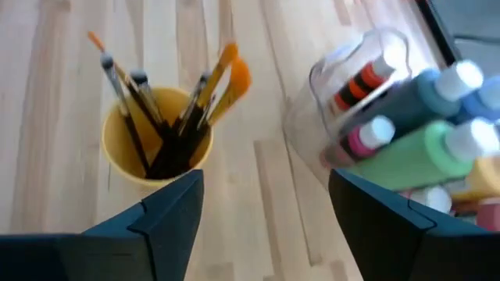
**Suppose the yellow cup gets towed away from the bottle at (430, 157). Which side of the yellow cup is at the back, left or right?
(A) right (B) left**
(A)

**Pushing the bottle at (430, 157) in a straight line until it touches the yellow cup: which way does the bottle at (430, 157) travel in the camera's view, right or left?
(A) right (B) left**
(B)

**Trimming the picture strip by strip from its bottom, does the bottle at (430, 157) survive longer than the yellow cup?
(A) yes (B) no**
(B)

